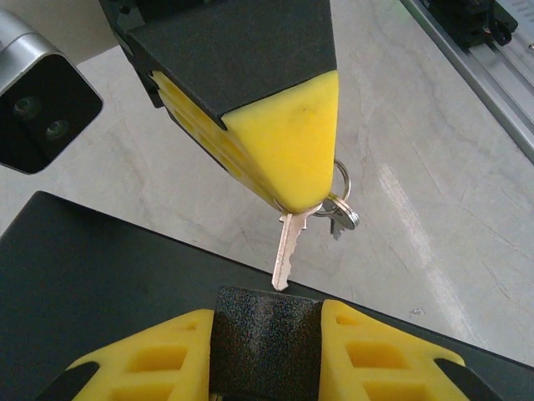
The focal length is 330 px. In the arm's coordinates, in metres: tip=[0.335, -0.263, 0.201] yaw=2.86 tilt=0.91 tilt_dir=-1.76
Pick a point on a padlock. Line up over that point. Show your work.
Padlock: pixel (265, 338)
Spot straight below the gripper: (265, 325)
Gap right in the picture ≈ 0.001 m
Gap up in the picture ≈ -0.004 m
Picture right, in the arm's axes = (cos(yaw), sin(yaw)) = (cos(2.86), sin(2.86)) = (-0.961, 0.278)
Picture up, in the arm's axes = (-sin(yaw), cos(yaw)) = (-0.278, -0.961)
Move = gap right * picture right + gap up * picture up = 0.001 * (-0.961, 0.278) + (-0.004) * (-0.278, -0.961) = (0.000, 0.004) m
Goal = tip + move = (0.335, -0.263) + (0.000, 0.004) = (0.335, -0.259) m
Distance to move = sqrt(0.000^2 + 0.004^2) = 0.004 m
Lined up before the move (within 0.02 m)? 0.004 < 0.02, so yes
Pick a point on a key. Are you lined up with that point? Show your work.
Key: pixel (285, 249)
Spot straight below the gripper: (265, 325)
Gap right in the picture ≈ 0.007 m
Gap up in the picture ≈ 0.021 m
Picture right, in the arm's axes = (cos(yaw), sin(yaw)) = (cos(2.86), sin(2.86)) = (-0.961, 0.278)
Picture up, in the arm's axes = (-sin(yaw), cos(yaw)) = (-0.278, -0.961)
Move = gap right * picture right + gap up * picture up = 0.007 * (-0.961, 0.278) + 0.021 * (-0.278, -0.961) = (-0.013, -0.018) m
Goal = tip + move = (0.335, -0.263) + (-0.013, -0.018) = (0.322, -0.281) m
Distance to move = sqrt((-0.013)^2 + (-0.018)^2) = 0.022 m
Lined up (within 0.02 m)? 0.022 >= 0.02, so no
